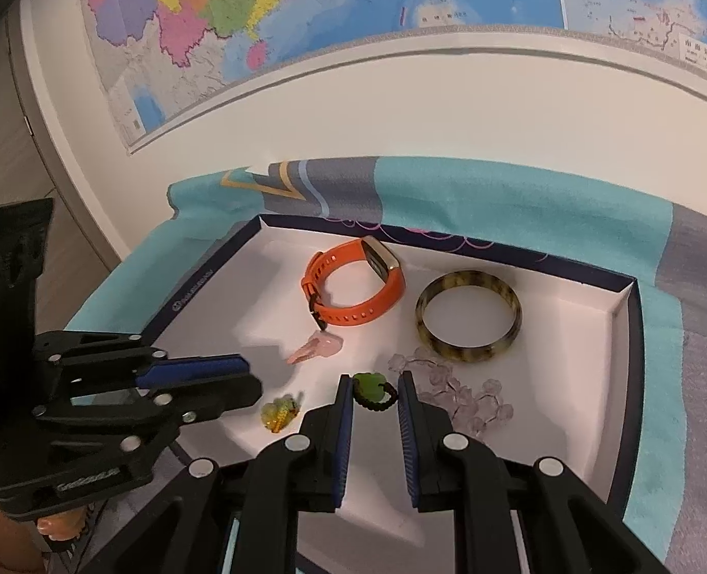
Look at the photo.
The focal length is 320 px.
[INFO] small amber-yellow charm pixel: (279, 413)
